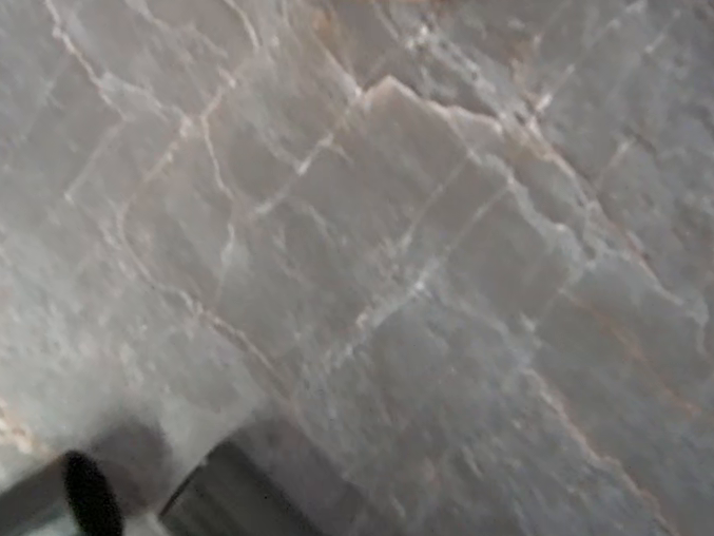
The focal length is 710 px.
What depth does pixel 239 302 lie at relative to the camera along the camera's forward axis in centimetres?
9.6

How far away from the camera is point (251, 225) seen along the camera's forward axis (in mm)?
96

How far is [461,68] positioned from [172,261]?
1.83 inches

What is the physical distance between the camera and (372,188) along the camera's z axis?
98mm

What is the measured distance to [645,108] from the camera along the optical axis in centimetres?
10.1

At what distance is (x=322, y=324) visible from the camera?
0.10 m

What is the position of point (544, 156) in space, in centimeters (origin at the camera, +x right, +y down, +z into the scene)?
(2.5, -1.4, 10.0)

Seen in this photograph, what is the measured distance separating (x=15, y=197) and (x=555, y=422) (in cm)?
7.9

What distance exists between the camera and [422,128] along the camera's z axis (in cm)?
9.8

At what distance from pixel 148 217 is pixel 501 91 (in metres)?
0.05

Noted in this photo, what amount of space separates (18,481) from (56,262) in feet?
0.09

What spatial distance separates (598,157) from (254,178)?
4.7 cm

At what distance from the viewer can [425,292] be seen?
0.10 m

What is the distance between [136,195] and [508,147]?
0.168 feet

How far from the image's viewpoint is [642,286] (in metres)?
0.10

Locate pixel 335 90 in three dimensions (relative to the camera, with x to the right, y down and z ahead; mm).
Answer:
(-3, -23, 97)

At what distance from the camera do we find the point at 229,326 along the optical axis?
9.6cm

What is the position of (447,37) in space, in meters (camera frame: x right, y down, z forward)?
(0.012, -0.030, 0.098)
